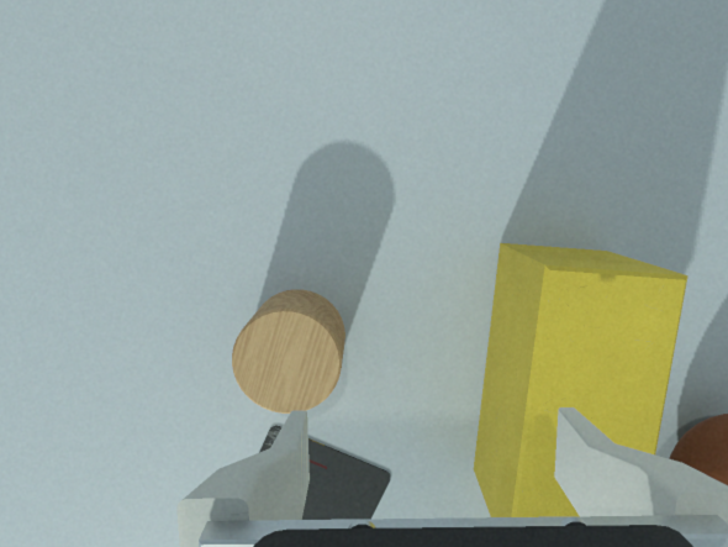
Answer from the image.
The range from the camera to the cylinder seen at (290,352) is 7.2 inches.
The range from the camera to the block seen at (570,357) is 6.3 inches.
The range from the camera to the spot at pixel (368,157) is 8.1 inches.
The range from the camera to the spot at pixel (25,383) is 8.7 inches.
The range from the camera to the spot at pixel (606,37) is 7.8 inches.
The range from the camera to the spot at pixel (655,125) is 8.0 inches.
